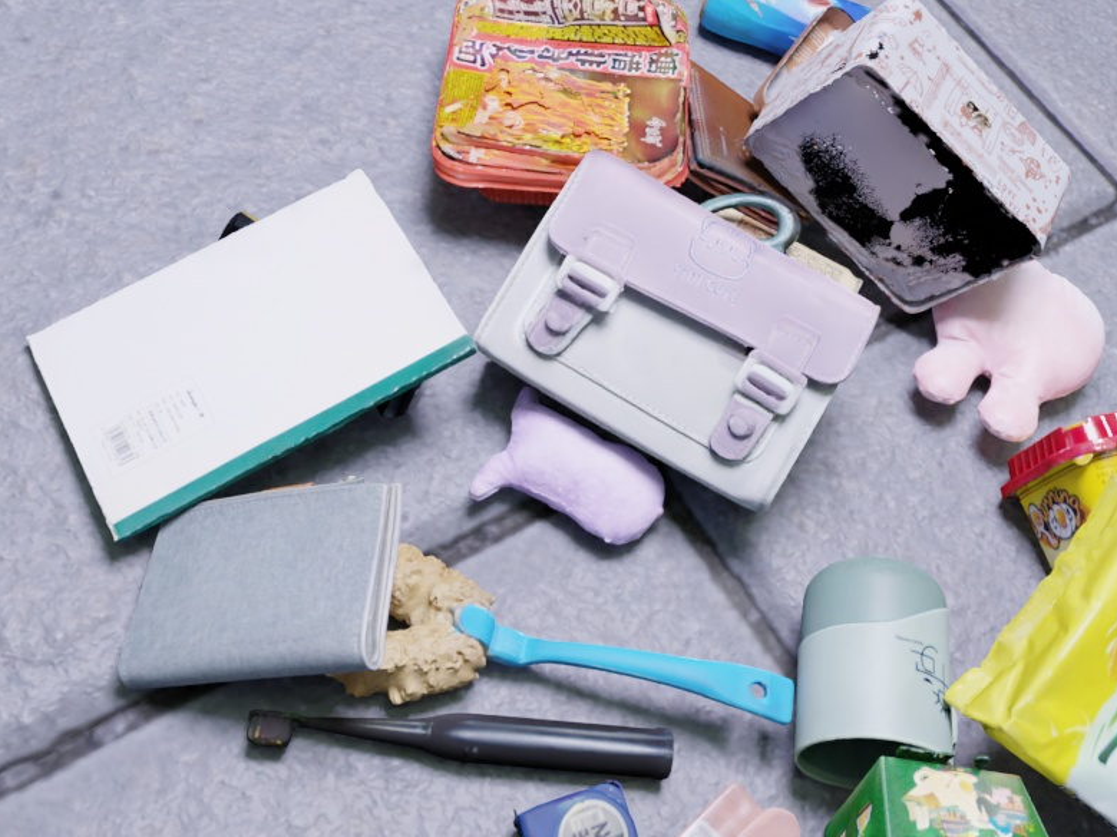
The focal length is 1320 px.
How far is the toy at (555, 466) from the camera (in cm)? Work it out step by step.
Edge pixels: (510, 427), (663, 511)
Actual size across the view ≈ 10.1 cm
Apparent size = √((663 - 510)² + (511 - 427)²) = 175 px
Depth = focal length · actual size / apparent size = 1320 · 10.1 / 175 = 76.2 cm
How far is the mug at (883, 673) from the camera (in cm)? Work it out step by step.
Edge pixels: (853, 558), (853, 787)
Actual size across the view ≈ 12.6 cm
Apparent size = 787 - 558 = 229 px
Depth = focal length · actual size / apparent size = 1320 · 12.6 / 229 = 72.6 cm
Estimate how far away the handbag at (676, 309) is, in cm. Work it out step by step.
Edge pixels: (527, 242), (823, 414)
Actual size across the view ≈ 20.1 cm
Apparent size = √((823 - 527)² + (414 - 242)²) = 342 px
Depth = focal length · actual size / apparent size = 1320 · 20.1 / 342 = 77.6 cm
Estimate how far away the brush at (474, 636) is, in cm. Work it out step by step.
Edge pixels: (393, 580), (792, 721)
Actual size across the view ≈ 22.1 cm
Apparent size = √((792 - 393)² + (721 - 580)²) = 423 px
Depth = focal length · actual size / apparent size = 1320 · 22.1 / 423 = 69.0 cm
